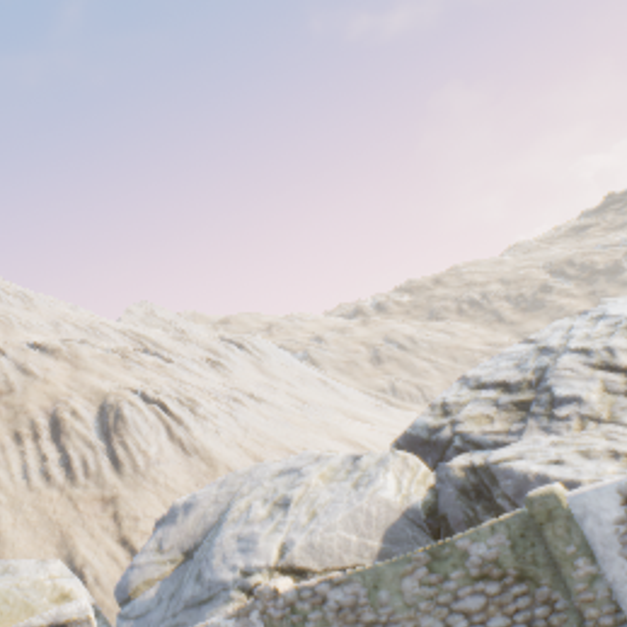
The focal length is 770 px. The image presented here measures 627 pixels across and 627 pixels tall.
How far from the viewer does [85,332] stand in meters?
77.9

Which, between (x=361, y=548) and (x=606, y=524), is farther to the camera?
(x=361, y=548)

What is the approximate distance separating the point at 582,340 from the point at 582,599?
13.2m

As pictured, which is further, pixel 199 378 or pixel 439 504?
pixel 199 378

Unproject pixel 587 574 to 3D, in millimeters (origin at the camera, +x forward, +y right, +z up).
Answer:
(16184, 4699, -4453)

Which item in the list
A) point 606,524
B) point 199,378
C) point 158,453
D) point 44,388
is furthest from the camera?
point 199,378

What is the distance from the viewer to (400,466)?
2284 cm

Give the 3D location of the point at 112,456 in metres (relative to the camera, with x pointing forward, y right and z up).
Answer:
(47.54, -12.31, -8.24)

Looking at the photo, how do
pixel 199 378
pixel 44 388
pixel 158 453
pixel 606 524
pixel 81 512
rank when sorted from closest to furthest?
pixel 606 524 < pixel 81 512 < pixel 158 453 < pixel 44 388 < pixel 199 378

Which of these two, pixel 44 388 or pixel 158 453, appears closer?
pixel 158 453

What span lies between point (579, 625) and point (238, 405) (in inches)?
1749

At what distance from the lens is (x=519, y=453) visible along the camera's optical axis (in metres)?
20.4

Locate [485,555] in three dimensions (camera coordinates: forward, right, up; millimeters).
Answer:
(16955, 3098, -4436)

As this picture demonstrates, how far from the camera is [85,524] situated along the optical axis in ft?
139

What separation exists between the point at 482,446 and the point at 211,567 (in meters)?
8.26

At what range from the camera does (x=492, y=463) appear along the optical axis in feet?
66.3

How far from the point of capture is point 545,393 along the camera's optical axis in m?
24.8

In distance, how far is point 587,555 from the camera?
1618cm

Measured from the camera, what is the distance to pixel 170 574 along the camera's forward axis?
23709 millimetres

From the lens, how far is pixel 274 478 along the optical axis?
26.1m

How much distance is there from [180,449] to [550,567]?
34612 millimetres

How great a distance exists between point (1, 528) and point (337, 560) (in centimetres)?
2795

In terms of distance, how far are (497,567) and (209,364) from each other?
212 feet
